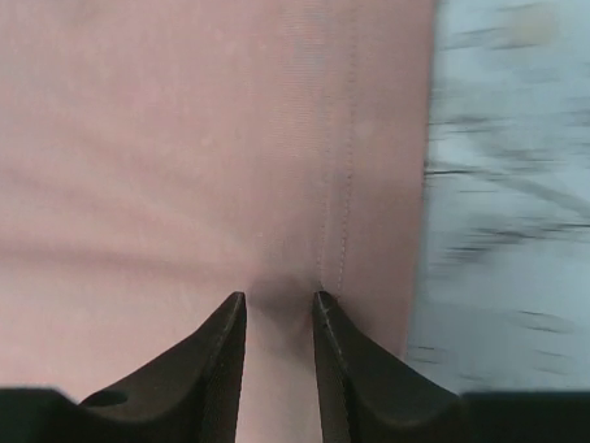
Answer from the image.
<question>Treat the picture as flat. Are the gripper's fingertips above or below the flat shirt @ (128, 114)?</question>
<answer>The gripper's fingertips appear below the flat shirt @ (128, 114) in the picture.</answer>
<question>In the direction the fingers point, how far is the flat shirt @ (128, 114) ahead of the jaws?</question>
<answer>5.7 cm or so.</answer>
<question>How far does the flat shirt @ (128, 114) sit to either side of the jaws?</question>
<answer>Looks like 5.0 cm left.</answer>
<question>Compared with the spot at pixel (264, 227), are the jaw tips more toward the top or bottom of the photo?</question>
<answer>The jaw tips are closer to the bottom edge than the spot at pixel (264, 227).</answer>
